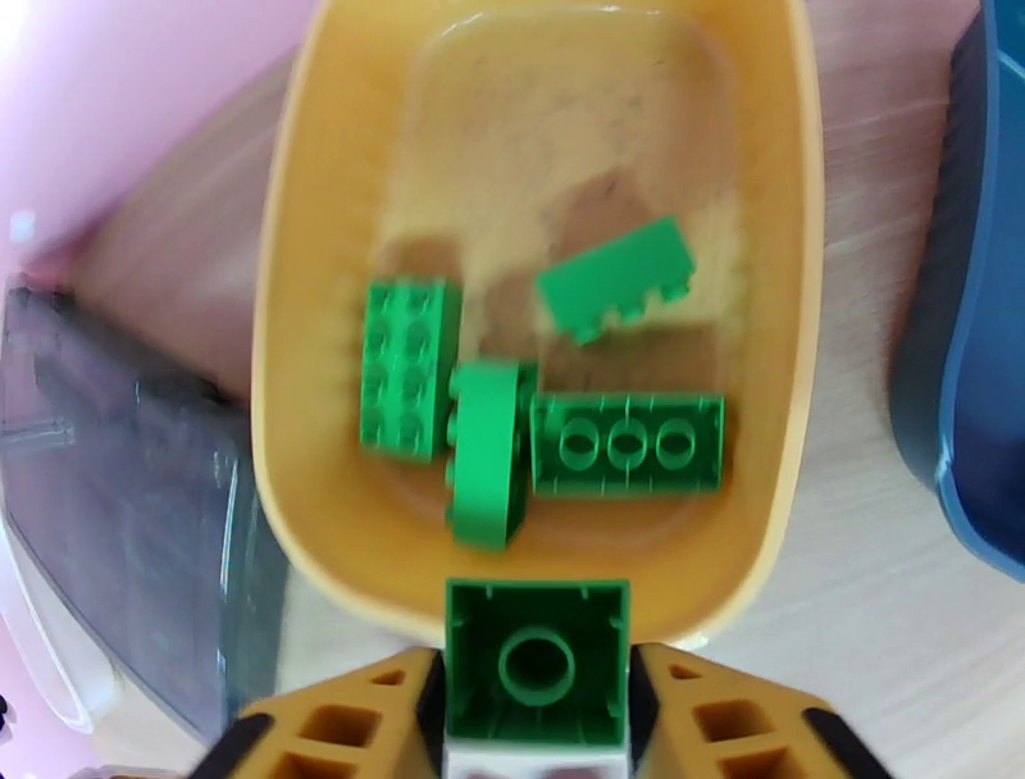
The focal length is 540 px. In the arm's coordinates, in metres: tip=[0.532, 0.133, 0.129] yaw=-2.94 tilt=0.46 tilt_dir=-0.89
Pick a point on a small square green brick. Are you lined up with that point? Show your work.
Small square green brick: at (537, 660)
Spot straight below the gripper: (541, 671)
Error right in the picture ≈ -0.001 m
Error up in the picture ≈ 0.002 m
Picture right, in the arm's axes = (cos(yaw), sin(yaw)) = (cos(-2.94), sin(-2.94)) = (-0.980, -0.200)
Picture up, in the arm's axes = (-sin(yaw), cos(yaw)) = (0.200, -0.980)
Move = error right × picture right + error up × picture up = -0.001 × (-0.980, -0.200) + 0.002 × (0.200, -0.980) = (0.001, -0.002) m
Target = tip + move = (0.532, 0.133) + (0.001, -0.002) = (0.533, 0.131) m
Distance to move = √(0.001² + (-0.002)²) = 0.002 m
Lined up (within 0.02 m)? 0.002 < 0.02, so yes
